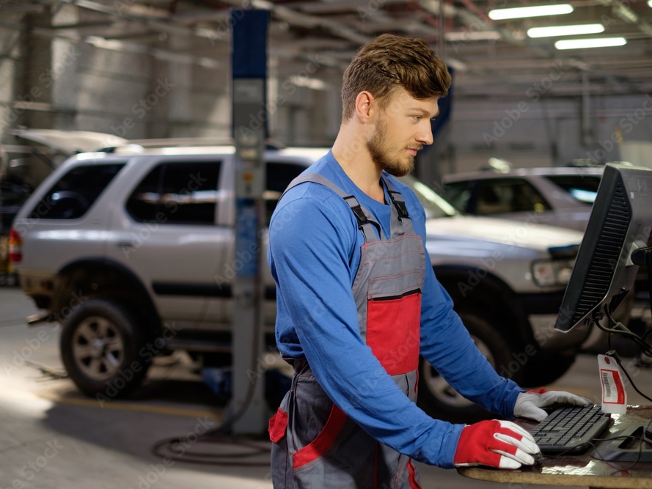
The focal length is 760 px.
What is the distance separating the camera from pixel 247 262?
197 inches

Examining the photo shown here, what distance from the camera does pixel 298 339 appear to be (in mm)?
1881

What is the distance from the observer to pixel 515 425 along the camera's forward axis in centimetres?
155

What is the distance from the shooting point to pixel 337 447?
186 cm

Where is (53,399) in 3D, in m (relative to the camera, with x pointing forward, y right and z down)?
(5.75, -2.06, 1.17)

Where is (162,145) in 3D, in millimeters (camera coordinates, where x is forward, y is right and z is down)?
(6504, -1399, -847)

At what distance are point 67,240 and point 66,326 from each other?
0.67m

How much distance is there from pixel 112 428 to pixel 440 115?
4855 millimetres

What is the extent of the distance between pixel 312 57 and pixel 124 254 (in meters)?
10.6

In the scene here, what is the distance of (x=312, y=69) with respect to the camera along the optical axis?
1598cm

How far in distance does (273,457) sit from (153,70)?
37.2 feet

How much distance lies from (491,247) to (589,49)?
3.10m

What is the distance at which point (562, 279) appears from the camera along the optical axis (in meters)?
5.13

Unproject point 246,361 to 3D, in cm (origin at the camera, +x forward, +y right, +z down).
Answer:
(507, -53, 78)

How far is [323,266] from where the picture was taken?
1706 millimetres

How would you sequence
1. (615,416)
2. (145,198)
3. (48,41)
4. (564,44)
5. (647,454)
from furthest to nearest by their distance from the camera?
(564,44), (145,198), (48,41), (615,416), (647,454)

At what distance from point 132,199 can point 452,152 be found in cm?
1329

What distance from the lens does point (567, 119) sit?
31.4 ft

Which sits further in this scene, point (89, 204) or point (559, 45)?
point (559, 45)

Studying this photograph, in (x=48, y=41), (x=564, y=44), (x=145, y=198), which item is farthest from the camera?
(x=564, y=44)

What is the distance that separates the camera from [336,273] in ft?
5.61

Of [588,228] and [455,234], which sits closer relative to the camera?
[588,228]
